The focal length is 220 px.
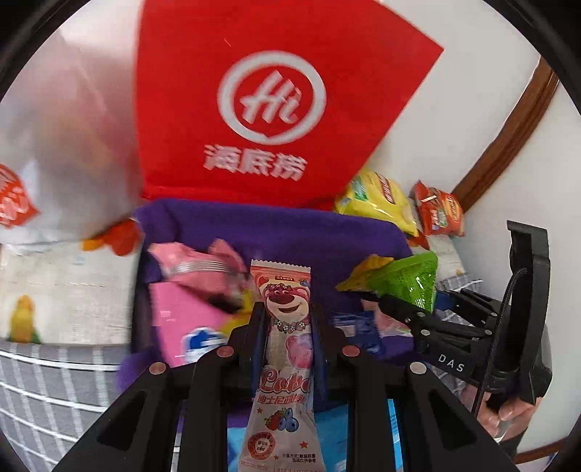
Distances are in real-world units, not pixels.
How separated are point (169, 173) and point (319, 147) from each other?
14.7 centimetres

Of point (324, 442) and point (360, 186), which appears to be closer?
point (324, 442)

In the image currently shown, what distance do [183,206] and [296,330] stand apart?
0.179m

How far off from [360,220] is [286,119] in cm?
17.6

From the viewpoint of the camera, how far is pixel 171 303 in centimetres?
13.3

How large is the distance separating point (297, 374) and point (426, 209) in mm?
455

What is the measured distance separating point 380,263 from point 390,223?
11.3 centimetres

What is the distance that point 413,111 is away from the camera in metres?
0.282

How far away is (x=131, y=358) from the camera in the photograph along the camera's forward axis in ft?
0.398

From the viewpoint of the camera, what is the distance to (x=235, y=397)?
63 millimetres

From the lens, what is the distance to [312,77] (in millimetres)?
130

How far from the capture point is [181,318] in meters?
0.129

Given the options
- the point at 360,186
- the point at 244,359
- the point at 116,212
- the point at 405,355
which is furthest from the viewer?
the point at 360,186

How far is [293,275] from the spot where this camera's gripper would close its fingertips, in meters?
0.022

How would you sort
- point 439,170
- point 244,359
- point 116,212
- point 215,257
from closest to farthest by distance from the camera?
point 244,359 → point 215,257 → point 116,212 → point 439,170

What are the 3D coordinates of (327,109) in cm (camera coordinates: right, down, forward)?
(3.4, -12.0, 15.7)

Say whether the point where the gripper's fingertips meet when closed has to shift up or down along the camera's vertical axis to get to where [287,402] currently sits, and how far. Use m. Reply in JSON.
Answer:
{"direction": "down", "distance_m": 0.026}

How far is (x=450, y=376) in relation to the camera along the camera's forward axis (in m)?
0.232

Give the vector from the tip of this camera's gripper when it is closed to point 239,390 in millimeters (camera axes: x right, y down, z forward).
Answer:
(-15, 10, -68)

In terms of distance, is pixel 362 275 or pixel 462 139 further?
pixel 462 139

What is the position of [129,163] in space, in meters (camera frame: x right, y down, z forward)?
(-0.174, -0.098, 0.189)

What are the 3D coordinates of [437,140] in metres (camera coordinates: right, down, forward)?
(0.309, -0.230, 0.339)

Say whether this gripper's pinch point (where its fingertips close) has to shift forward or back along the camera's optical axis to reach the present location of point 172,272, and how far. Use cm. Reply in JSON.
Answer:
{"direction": "forward", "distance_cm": 2.5}

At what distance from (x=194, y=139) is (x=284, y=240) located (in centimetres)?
15.3

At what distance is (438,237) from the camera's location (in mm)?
427

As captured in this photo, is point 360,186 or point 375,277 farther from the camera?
point 360,186

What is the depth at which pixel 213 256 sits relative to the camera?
0.173 meters
